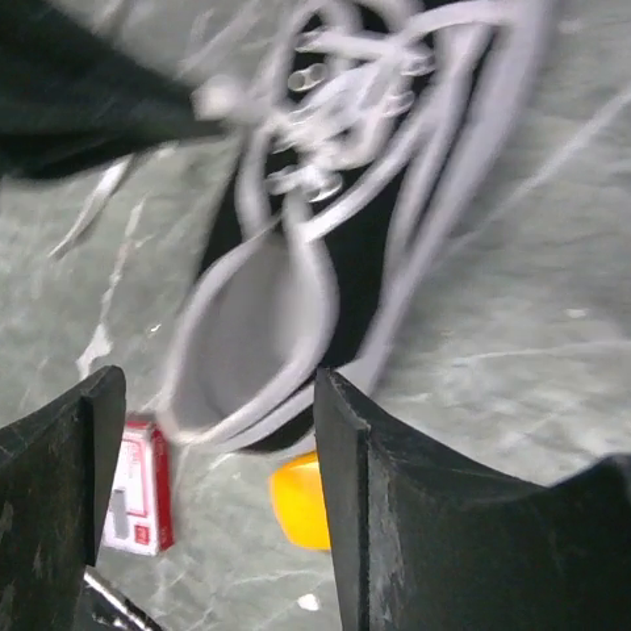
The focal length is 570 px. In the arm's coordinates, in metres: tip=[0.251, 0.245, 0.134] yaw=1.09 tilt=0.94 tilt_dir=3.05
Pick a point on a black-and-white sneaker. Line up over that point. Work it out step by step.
Black-and-white sneaker: at (387, 95)
Where the gripper would land: (293, 364)
Error right in the image ≈ 0.026 m
Error up in the image ≈ 0.093 m
Image right, in the arm's axes = (cos(yaw), sin(yaw)) = (cos(1.09), sin(1.09)) = (0.462, 0.887)
Image up, in the arm's axes = (-sin(yaw), cos(yaw)) = (-0.887, 0.462)
Move = error right × image right + error up × image up = 0.026 × (0.462, 0.887) + 0.093 × (-0.887, 0.462) = (-0.070, 0.066) m
Goal = tip + move = (0.251, 0.245) + (-0.070, 0.066) = (0.181, 0.311) m
Distance to move = √((-0.070)² + 0.066²) = 0.096 m
Already lined up (within 0.02 m)? 0.096 ≥ 0.02, so no
